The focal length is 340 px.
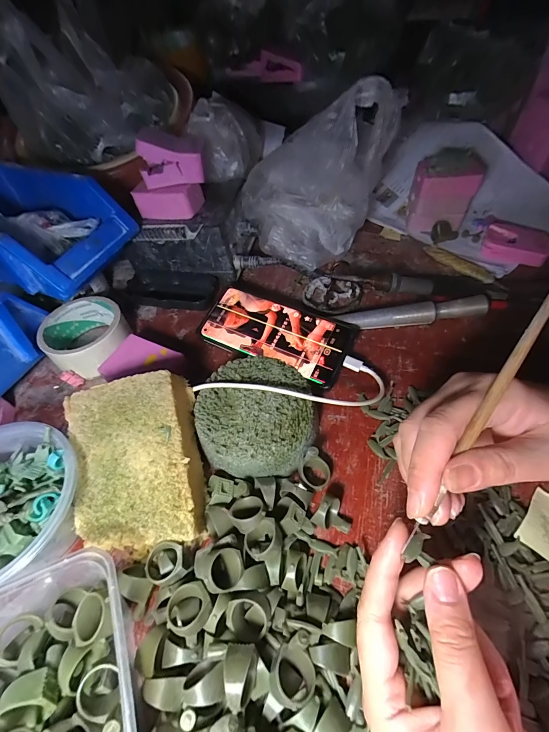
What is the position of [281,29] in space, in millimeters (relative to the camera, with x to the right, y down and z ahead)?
(9, -456, 455)

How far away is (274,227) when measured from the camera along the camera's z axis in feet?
1.385

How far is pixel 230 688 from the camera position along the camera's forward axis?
179 millimetres

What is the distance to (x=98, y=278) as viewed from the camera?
0.425 m

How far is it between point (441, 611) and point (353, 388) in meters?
0.201

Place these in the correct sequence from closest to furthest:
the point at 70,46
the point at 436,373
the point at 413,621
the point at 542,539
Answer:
the point at 413,621, the point at 542,539, the point at 436,373, the point at 70,46

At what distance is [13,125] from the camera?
413 millimetres

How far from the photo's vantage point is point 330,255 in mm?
439

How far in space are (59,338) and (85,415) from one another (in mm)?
172

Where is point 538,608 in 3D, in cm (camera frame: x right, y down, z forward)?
(16.9, 15.6, 21.6)

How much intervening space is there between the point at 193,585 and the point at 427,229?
507 millimetres

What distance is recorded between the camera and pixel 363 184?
0.359 metres

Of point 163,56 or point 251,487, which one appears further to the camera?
point 163,56

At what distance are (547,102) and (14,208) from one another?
2.608ft

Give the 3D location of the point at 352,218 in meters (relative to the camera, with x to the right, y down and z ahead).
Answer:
(0.091, -0.173, 0.395)

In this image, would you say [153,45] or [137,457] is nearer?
[137,457]

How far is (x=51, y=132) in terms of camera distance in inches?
16.88

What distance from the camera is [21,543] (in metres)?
0.223

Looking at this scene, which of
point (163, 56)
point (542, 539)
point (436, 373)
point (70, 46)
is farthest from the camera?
point (163, 56)

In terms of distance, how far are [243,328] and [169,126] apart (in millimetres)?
293

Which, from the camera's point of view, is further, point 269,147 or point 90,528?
point 269,147

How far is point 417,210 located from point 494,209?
0.482ft

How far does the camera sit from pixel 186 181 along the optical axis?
0.374 meters
